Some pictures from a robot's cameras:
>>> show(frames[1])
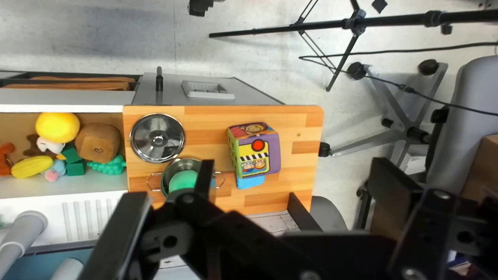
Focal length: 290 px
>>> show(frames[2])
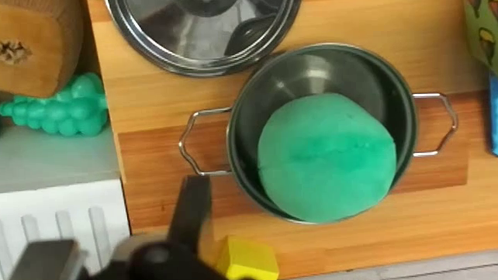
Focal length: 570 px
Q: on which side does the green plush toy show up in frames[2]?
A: right
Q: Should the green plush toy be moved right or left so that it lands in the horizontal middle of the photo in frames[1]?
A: right
